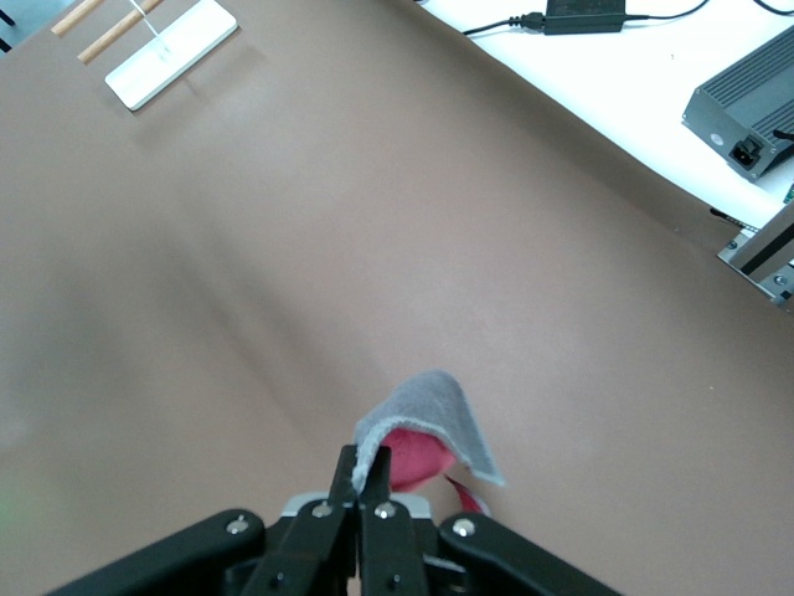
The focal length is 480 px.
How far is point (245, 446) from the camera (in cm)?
57.6
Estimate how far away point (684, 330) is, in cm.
52.3
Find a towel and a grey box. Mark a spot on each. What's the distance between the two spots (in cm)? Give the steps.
Towel: at (428, 424), depth ~ 23.0 cm
Grey box: at (749, 93), depth ~ 54.6 cm
Difference across the image ~ 48.8 cm
Depth difference = 54.6 - 23.0 = 31.6 cm
Distance = sqrt(difference across the image**2 + depth difference**2) = sqrt(48.8**2 + 31.6**2) = 58.1 cm
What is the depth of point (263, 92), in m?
0.774
